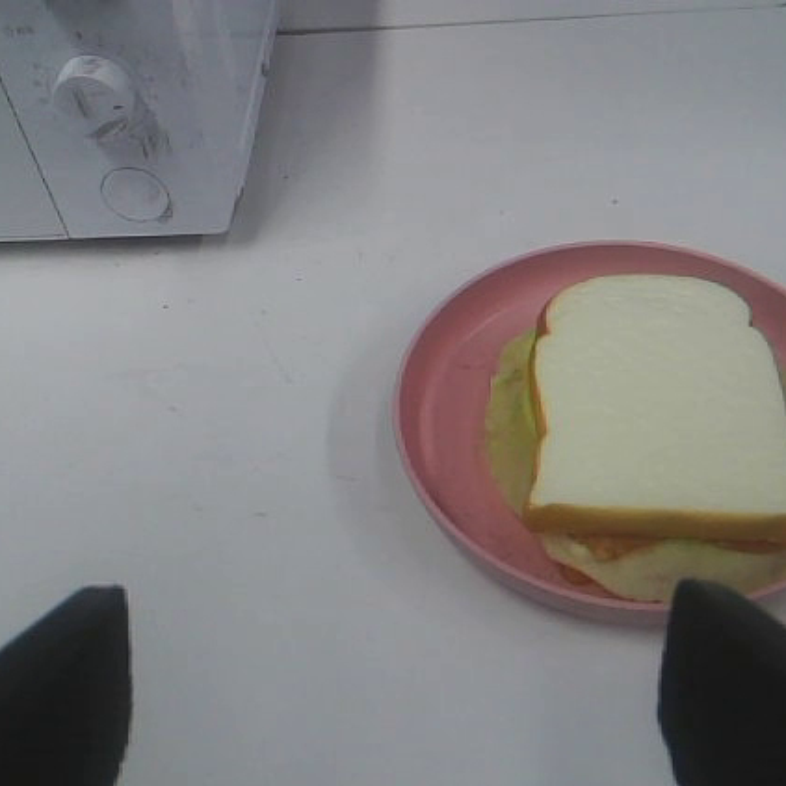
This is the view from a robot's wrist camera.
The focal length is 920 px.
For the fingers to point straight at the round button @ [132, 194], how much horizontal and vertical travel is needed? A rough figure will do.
left 134 mm, then up 1 mm

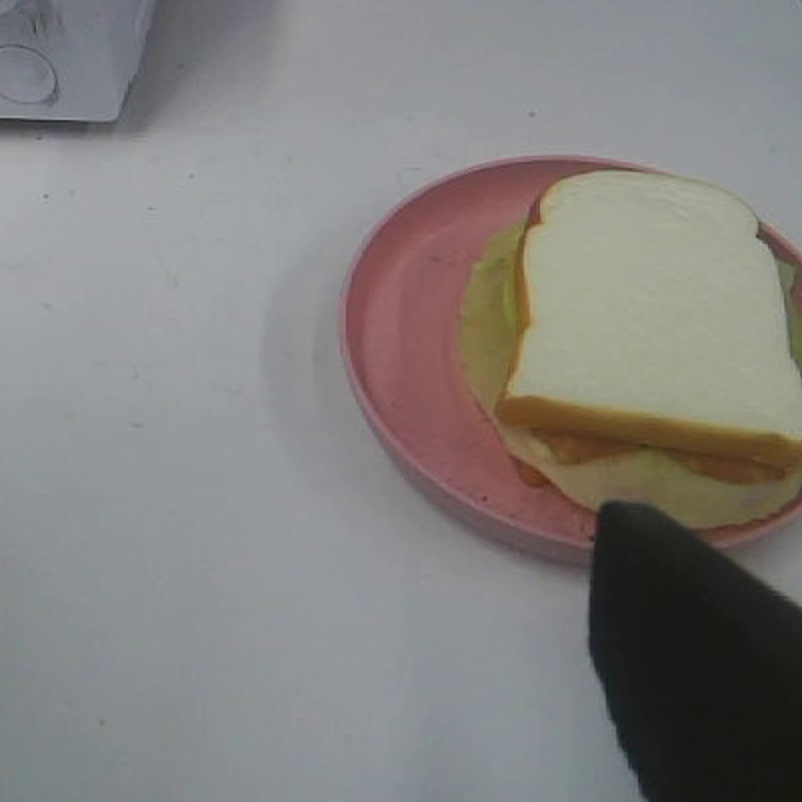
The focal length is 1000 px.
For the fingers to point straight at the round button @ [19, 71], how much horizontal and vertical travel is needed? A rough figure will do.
left 129 mm, then up 5 mm

